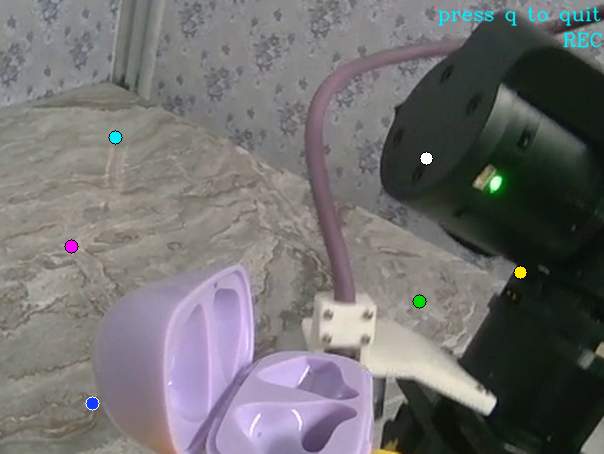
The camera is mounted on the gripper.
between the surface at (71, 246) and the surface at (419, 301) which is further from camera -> It's the surface at (419, 301).
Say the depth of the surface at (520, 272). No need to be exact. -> The surface at (520, 272) sits about 24 cm away.
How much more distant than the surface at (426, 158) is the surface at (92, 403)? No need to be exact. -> Approximately 17 cm.
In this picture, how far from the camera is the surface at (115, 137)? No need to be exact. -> It's about 67 cm away.
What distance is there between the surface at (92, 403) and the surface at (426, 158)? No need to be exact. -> 28 cm or so.
